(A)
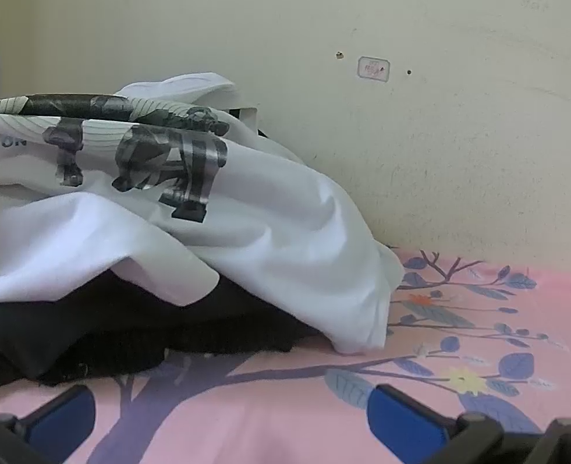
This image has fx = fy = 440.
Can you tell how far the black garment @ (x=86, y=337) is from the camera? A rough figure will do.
I'd say 8 inches.

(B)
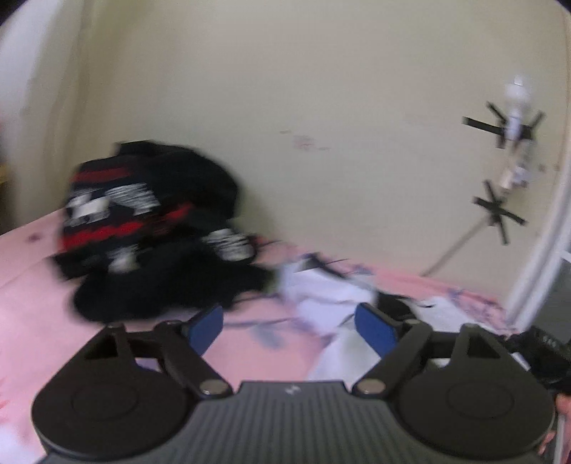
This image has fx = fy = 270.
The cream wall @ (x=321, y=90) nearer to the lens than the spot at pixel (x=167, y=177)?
no

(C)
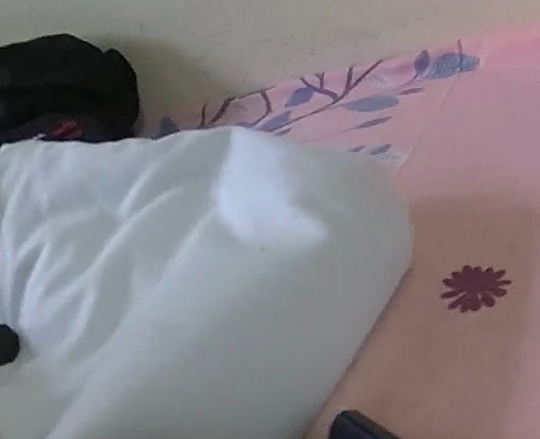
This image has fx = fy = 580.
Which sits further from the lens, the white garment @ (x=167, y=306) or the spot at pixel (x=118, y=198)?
I'd go with the spot at pixel (x=118, y=198).

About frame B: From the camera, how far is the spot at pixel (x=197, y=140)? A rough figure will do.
About 18 inches from the camera.

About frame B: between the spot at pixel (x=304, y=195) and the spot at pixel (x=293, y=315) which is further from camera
The spot at pixel (x=304, y=195), by depth.

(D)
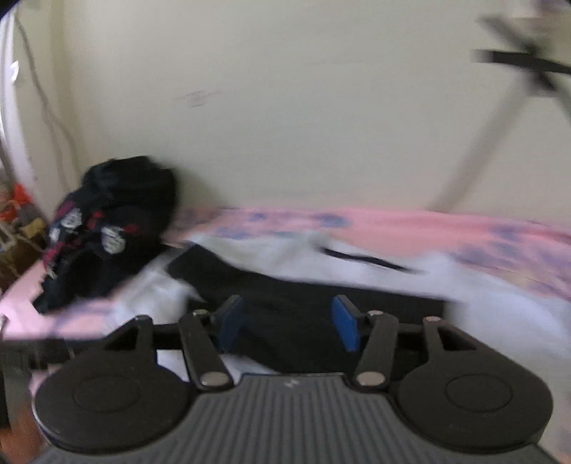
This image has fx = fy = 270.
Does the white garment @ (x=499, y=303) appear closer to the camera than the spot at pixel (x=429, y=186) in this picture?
yes

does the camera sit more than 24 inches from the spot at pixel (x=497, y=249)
no

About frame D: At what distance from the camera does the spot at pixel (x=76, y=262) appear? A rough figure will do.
Depth: 13 inches.

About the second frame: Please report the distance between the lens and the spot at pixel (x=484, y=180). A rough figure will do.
Estimated at 19 inches.

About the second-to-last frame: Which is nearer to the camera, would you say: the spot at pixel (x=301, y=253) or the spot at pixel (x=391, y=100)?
The spot at pixel (x=301, y=253), by the look of it.

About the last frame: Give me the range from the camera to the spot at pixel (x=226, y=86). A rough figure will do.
The camera is 13 inches from the spot at pixel (x=226, y=86).

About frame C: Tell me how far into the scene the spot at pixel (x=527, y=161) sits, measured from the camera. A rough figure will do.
The depth is 10 inches.

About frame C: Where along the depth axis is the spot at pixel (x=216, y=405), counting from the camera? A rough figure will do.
The spot at pixel (x=216, y=405) sits about 5 inches away.

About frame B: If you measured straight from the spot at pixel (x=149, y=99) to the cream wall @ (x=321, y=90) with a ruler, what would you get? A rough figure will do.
Approximately 14 inches.

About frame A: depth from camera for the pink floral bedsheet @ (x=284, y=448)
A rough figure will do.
Looks like 7 inches.

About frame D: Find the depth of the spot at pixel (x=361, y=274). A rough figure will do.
The spot at pixel (x=361, y=274) sits about 11 inches away.

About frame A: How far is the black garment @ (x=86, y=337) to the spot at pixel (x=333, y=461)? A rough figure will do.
Just about 6 inches.

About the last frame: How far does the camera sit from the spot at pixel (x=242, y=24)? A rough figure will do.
It's about 10 inches away.

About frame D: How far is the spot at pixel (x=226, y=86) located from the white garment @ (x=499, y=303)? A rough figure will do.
~17 inches

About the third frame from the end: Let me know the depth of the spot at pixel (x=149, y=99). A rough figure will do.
17 inches, roughly.

